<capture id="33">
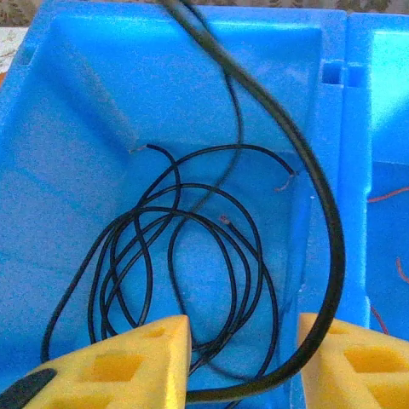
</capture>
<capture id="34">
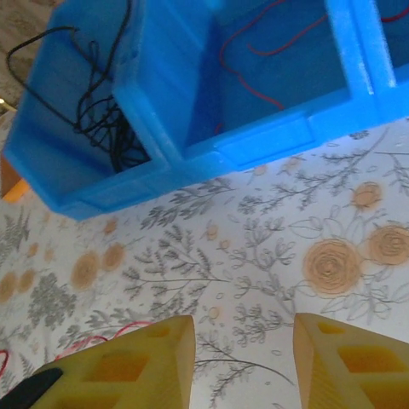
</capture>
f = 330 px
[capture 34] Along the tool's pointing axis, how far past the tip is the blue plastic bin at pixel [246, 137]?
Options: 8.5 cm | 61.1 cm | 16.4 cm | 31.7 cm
16.4 cm
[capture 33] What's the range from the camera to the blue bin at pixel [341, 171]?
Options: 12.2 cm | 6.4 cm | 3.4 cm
12.2 cm
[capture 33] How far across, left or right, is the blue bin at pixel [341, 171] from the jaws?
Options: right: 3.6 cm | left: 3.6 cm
right: 3.6 cm
